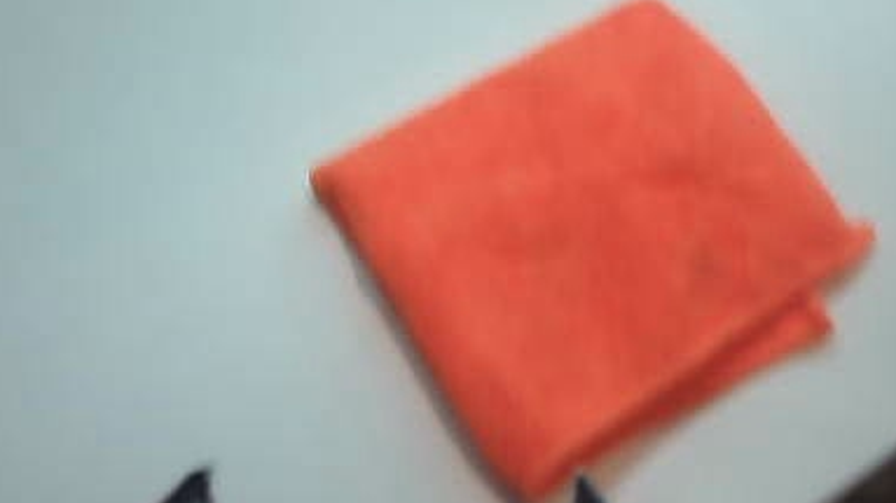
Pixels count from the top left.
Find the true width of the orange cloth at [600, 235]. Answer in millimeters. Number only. 157
